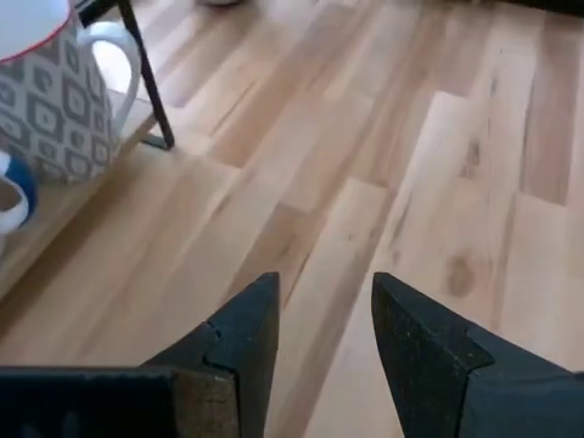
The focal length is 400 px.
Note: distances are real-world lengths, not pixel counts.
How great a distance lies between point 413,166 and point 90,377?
34.2 centimetres

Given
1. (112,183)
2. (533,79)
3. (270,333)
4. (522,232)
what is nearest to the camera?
(270,333)

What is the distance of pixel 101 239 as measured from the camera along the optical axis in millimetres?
310

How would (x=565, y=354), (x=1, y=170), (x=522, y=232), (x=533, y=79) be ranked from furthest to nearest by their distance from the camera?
(x=533, y=79), (x=522, y=232), (x=565, y=354), (x=1, y=170)

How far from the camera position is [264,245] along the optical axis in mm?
305

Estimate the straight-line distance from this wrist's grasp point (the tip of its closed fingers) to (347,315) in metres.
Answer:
0.17

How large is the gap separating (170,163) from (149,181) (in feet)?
0.09

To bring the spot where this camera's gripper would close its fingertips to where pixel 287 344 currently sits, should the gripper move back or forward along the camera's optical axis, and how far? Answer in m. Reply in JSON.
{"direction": "forward", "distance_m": 0.154}

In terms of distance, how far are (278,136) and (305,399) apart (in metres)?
0.23

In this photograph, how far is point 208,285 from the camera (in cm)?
28.8

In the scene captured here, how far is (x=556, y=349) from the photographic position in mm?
258

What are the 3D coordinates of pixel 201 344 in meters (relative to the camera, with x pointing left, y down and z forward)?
(0.015, 0.021, 0.066)

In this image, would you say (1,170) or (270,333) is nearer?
(270,333)

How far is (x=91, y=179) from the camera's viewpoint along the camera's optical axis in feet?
0.94

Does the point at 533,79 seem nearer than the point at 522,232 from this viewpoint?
No

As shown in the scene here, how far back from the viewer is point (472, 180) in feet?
1.11

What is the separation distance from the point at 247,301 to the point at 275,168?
270 mm

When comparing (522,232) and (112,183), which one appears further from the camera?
(112,183)

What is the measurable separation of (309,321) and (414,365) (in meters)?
0.20

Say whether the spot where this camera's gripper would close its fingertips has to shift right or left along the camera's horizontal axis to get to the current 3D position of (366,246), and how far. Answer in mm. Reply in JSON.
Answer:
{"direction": "right", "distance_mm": 46}

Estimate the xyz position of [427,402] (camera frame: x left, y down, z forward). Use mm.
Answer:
(-25, 34, 73)

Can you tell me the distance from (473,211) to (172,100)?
30.4cm

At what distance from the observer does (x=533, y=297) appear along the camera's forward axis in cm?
27.9

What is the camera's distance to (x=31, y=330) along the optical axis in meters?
0.27

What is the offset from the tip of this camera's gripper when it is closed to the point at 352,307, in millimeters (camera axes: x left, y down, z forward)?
(-31, 42, 167)

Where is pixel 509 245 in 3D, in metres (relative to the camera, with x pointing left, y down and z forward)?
(-0.169, 0.020, 0.302)

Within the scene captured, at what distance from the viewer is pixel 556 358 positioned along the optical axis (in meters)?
0.26
